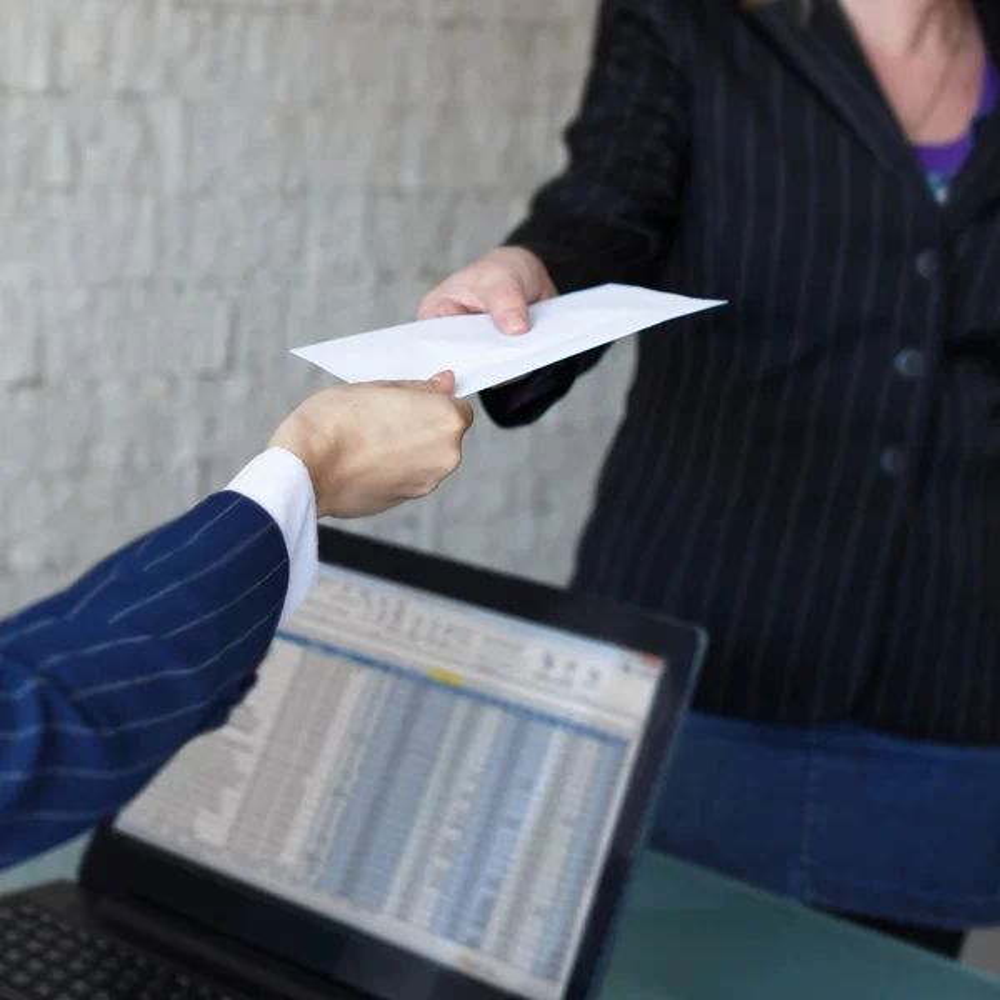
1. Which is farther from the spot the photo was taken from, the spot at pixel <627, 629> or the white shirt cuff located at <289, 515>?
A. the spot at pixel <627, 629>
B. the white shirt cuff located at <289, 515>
A.
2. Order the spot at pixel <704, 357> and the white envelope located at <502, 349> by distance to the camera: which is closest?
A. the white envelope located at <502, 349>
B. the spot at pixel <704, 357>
A.
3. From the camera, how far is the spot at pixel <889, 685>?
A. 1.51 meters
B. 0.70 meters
A.
